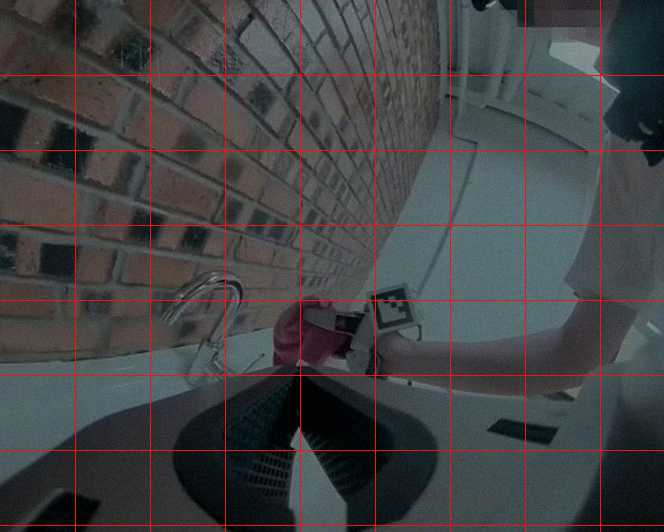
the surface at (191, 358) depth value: 0.366 m
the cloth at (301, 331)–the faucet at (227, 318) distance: 0.133 m
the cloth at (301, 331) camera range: 0.378 m
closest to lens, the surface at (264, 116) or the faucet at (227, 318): the surface at (264, 116)
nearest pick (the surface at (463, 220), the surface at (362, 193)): the surface at (362, 193)
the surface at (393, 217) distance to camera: 1.449 m
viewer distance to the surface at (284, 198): 0.424 m
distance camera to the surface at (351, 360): 0.336 m
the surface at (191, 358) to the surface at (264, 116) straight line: 0.477 m
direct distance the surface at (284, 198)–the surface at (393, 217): 1.168 m
